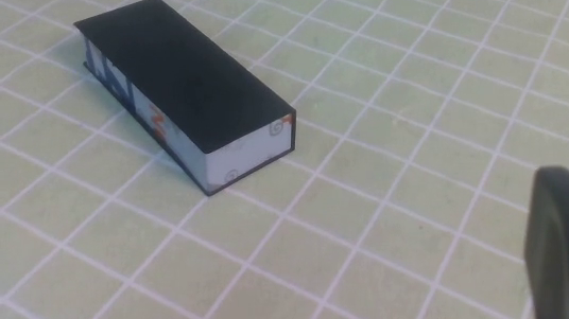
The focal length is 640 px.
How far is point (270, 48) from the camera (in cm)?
51.8
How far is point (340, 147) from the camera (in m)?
0.43
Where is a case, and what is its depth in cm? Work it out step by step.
Location: (187, 86)
Edge pixels: (142, 125), (222, 50)
Size in the image = sqrt((222 - 142)**2 + (125 - 50)**2) = 110 px
True size ~ 7.2 cm
Distance from the camera = focal length * true size / size in the image = 640 * 7.2 / 110 = 41.9 cm
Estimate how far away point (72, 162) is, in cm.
40.9
